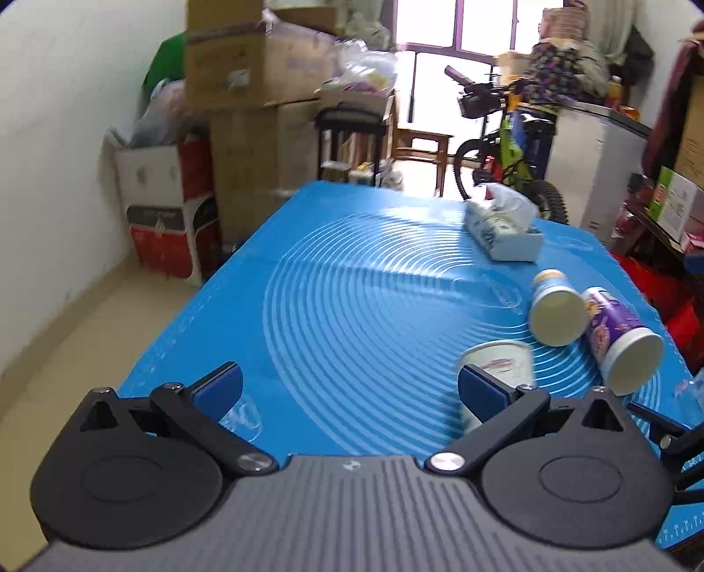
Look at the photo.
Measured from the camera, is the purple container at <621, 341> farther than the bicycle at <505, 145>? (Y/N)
N
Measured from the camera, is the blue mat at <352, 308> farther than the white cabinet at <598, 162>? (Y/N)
N
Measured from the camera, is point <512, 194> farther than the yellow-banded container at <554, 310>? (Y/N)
Y
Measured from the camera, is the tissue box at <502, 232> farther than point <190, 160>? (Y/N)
N
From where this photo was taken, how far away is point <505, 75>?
209.0 cm
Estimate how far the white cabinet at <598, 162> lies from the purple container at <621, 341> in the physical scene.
133.5 cm
